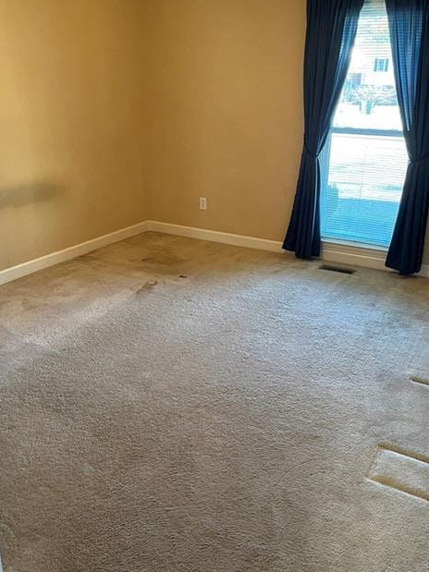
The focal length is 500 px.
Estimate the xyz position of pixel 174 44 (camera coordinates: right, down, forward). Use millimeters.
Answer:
(-364, -2188, 4518)

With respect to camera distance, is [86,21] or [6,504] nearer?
[6,504]

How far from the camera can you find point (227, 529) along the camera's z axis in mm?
1790

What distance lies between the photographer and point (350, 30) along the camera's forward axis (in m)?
3.66

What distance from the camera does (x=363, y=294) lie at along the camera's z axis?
371cm

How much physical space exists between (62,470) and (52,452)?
13 centimetres

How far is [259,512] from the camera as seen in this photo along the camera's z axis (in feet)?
6.09

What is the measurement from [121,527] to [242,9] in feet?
12.8

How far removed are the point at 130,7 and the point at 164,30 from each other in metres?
0.34

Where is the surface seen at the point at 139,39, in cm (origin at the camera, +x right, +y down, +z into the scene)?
(-70, -228, 461)

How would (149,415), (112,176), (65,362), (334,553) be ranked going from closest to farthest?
(334,553), (149,415), (65,362), (112,176)

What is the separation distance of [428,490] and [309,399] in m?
0.68

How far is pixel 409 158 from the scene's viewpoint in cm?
374

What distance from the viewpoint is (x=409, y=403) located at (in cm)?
247

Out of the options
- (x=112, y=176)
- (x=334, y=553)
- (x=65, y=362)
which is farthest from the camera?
(x=112, y=176)

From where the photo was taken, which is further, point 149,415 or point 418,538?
point 149,415

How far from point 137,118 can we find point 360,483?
12.8 feet

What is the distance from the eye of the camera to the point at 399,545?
1724mm

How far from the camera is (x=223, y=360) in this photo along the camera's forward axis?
2.82 m

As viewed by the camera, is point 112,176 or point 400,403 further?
point 112,176

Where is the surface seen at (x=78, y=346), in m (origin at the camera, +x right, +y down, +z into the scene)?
(-0.80, 0.35, 2.99)

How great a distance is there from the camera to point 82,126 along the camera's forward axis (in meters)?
4.26

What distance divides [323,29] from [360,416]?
2905mm
